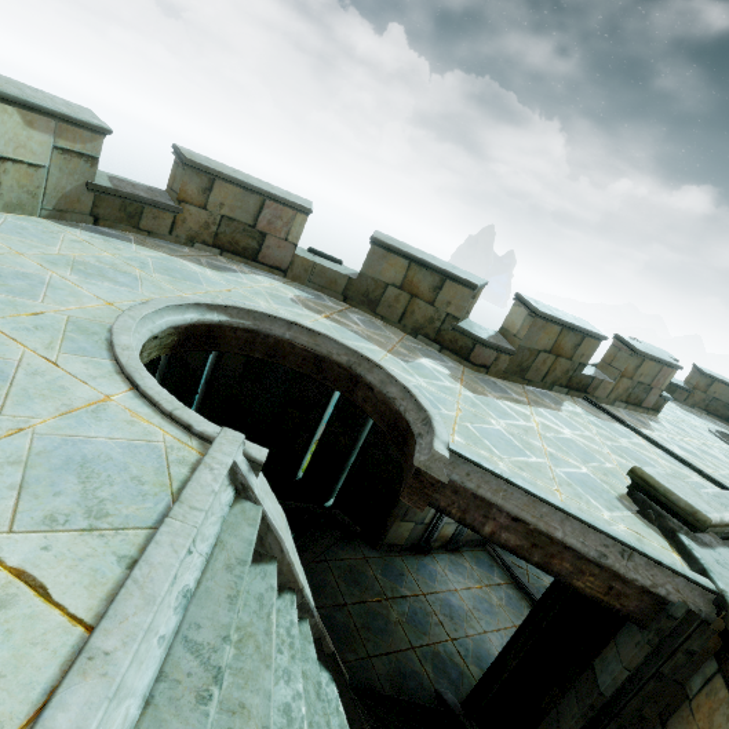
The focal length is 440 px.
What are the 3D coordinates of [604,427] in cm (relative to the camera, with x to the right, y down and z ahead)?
(444, 116, 853)

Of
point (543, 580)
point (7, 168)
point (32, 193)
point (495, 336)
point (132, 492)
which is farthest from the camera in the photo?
point (543, 580)

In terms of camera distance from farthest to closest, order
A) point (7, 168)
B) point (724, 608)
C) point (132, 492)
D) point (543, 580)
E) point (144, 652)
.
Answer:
point (543, 580) → point (7, 168) → point (724, 608) → point (132, 492) → point (144, 652)

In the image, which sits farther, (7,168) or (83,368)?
(7,168)

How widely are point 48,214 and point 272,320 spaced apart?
3438mm

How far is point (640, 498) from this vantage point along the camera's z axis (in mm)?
5527

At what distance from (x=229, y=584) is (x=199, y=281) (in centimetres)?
480

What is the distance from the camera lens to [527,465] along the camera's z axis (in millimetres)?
5209

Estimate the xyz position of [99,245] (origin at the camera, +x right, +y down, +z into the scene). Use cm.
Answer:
(-360, -162, 575)

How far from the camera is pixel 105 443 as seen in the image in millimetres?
2608

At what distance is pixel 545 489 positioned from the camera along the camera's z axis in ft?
15.7

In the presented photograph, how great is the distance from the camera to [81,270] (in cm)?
475

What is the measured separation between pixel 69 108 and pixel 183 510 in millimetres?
6080

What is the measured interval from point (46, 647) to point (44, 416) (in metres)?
1.44

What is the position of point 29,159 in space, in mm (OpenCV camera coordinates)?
(-4260, -2615, 5283)

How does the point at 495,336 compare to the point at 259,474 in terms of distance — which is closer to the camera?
the point at 259,474

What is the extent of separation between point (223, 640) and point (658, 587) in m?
3.96

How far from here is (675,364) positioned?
11.2 m

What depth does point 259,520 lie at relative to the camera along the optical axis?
9.34ft

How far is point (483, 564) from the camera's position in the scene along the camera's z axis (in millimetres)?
10855

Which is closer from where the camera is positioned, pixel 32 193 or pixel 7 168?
pixel 7 168

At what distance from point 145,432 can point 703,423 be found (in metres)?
17.4

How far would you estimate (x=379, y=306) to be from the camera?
8.76m
